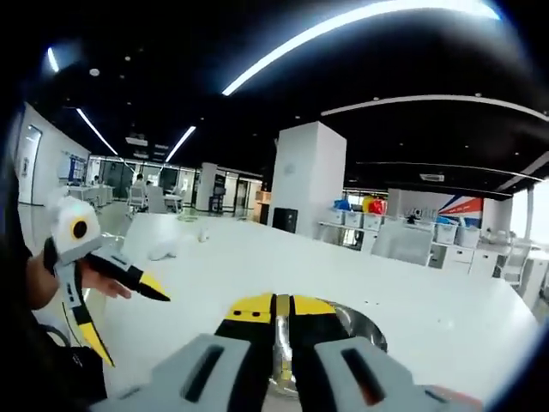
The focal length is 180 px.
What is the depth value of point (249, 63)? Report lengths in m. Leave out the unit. 1.86
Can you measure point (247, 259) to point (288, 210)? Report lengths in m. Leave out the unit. 2.30
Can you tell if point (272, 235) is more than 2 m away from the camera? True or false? false
